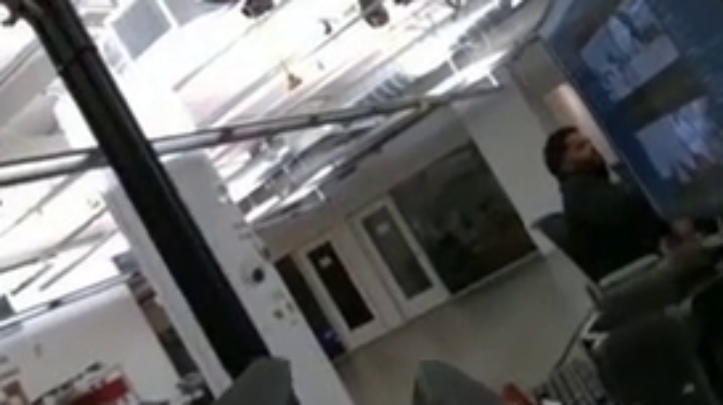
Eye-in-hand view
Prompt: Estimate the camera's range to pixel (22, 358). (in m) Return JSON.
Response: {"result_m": 5.018}

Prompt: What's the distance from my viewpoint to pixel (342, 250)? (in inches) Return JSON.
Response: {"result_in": 213.7}

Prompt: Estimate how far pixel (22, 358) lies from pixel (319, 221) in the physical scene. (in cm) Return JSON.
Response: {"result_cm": 202.9}

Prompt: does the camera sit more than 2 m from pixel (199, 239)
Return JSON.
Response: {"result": false}

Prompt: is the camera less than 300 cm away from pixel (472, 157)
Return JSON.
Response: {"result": false}

